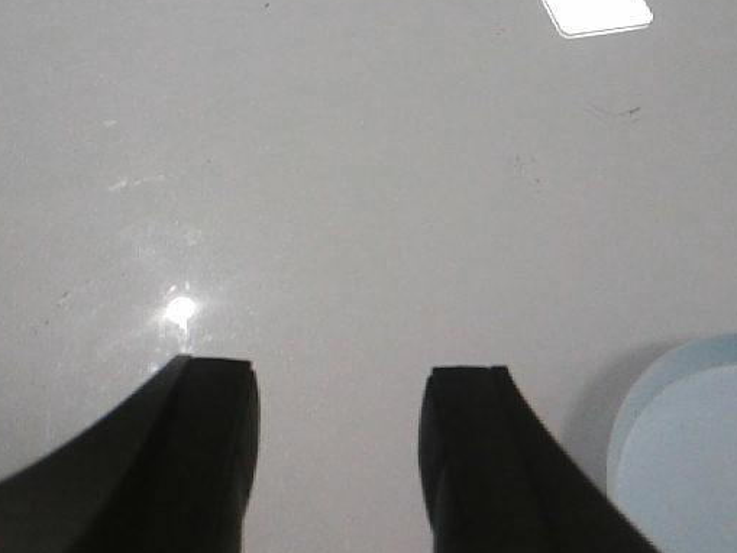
1. As seen in the photo, which lies farther from the camera: point (424, 475) or point (724, 400)?
point (724, 400)
2. How far from the camera would you say point (204, 107) is? (Unit: m)
0.450 meters
3. Report the depth value at point (456, 401). (Unit: m)
0.105 meters
4. Which is more close to camera, point (676, 530) or point (200, 64)?
point (676, 530)
5. How far into the scene is point (228, 113), counting from the camera? (Unit: m)
0.449 meters
